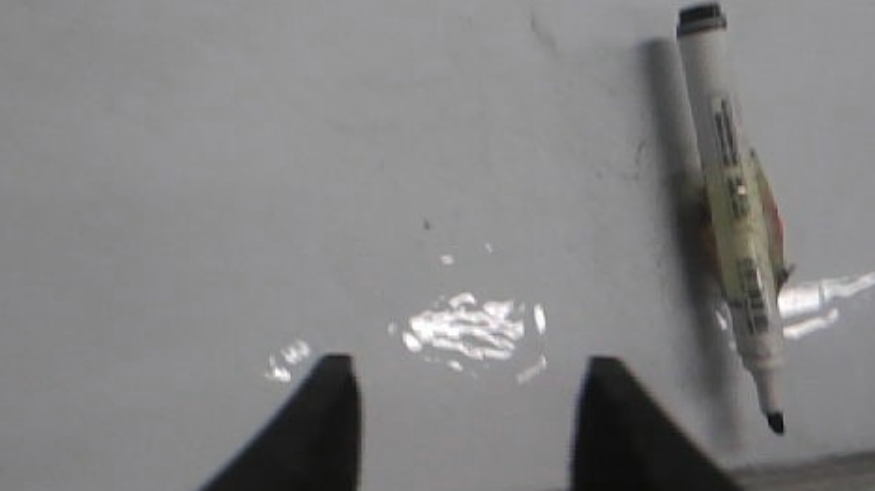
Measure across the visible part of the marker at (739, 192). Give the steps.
Real span ≈ 13.8 cm
Edges: (707, 5), (781, 433)
Apparent span = √((781 - 707)² + (433 - 5)²) = 434 px
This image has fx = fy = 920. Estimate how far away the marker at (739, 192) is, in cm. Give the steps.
Depth = focal length × real span / apparent span = 920 × 13.8 / 434 = 29.3 cm
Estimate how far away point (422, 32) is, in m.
0.269
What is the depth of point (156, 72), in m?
0.244
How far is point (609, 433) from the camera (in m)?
0.105
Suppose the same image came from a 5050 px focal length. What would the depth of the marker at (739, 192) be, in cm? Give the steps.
Depth = focal length × real span / apparent span = 5050 × 13.8 / 434 = 160.6 cm
